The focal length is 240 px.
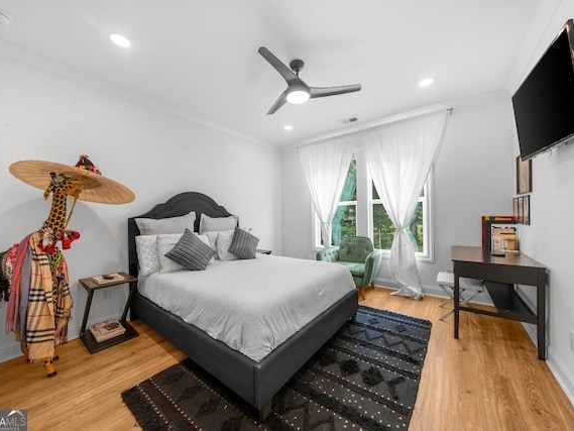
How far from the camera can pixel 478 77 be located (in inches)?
106

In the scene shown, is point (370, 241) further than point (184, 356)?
Yes

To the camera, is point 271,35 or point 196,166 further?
point 196,166

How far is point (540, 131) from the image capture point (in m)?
1.80

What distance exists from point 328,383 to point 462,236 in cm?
276

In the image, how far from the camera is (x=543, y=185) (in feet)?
6.82

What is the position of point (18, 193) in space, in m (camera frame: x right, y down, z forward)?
(-2.42, -0.20, 2.12)

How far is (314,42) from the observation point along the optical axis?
2.09 meters

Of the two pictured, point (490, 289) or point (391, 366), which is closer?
point (391, 366)

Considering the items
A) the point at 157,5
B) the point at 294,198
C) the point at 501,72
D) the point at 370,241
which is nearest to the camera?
the point at 157,5

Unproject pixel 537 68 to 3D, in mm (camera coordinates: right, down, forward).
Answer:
(1752, -1032, 1672)

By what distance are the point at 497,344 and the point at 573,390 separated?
2.18 feet

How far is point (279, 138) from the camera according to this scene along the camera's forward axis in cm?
461

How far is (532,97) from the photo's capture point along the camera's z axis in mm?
1820

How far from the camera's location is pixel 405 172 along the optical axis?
11.7 feet

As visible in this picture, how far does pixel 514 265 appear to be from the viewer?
2.01m

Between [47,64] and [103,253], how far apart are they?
193 centimetres

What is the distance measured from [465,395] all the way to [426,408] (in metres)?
0.33

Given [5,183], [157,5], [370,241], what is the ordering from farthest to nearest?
[370,241] > [5,183] > [157,5]

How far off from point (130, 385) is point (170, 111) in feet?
10.1

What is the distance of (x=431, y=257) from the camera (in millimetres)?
3477

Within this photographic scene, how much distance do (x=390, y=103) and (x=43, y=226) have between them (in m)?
3.99

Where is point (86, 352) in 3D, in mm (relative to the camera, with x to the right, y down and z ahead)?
(-1828, 1248, 2144)
